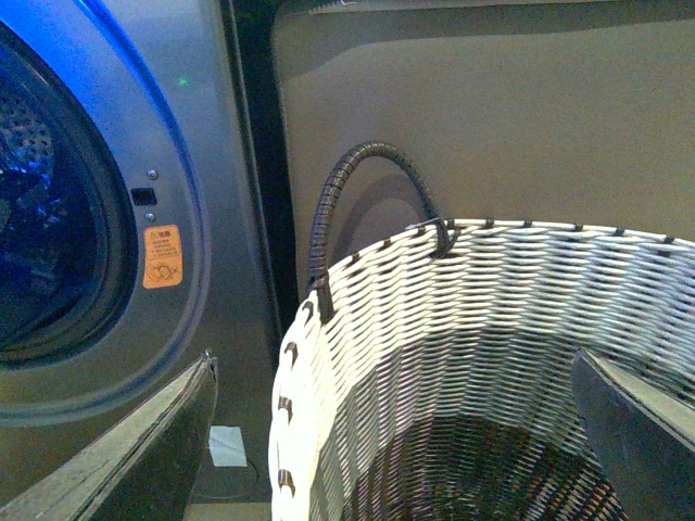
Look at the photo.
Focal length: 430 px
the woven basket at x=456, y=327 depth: 430 millimeters.
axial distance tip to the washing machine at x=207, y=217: 258 millimeters.
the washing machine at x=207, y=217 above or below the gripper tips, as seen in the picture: Above.
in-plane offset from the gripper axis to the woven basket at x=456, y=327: Right: 99 millimeters and down: 199 millimeters.
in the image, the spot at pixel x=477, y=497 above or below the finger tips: Below.
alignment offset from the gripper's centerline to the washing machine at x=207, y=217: Left: 127 millimeters and down: 77 millimeters.
